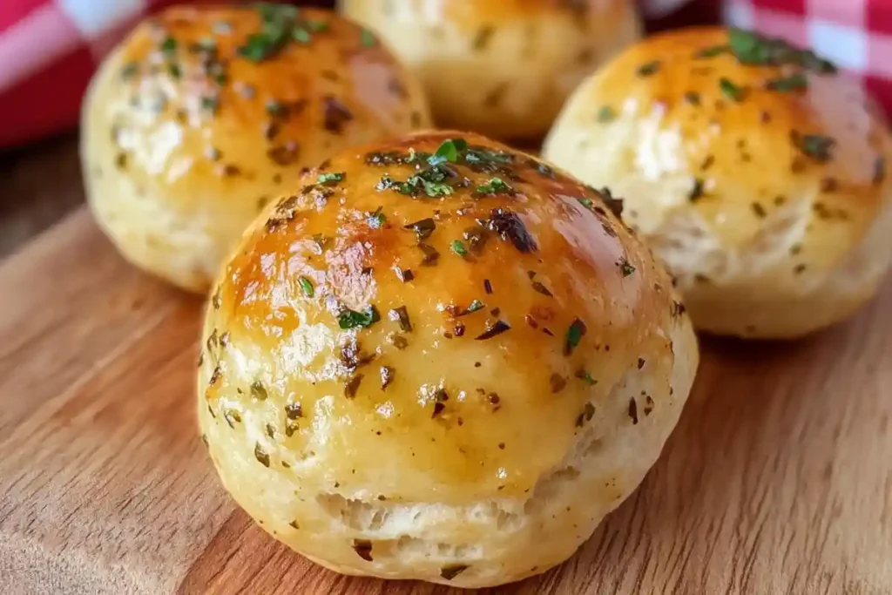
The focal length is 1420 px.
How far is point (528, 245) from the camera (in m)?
0.182
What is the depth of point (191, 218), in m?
0.232
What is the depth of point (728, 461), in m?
0.215
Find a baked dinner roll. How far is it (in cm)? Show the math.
Pixel: (441, 364)
Opposite edges: (201, 393), (691, 332)
Size in pixels = sqrt((691 - 201)**2 + (393 - 332)**2) = 494 px
Actual size ~ 6.3 cm
Depth = focal length * actual size / size in pixels = 1420 * 6.3 / 494 = 18.1 cm
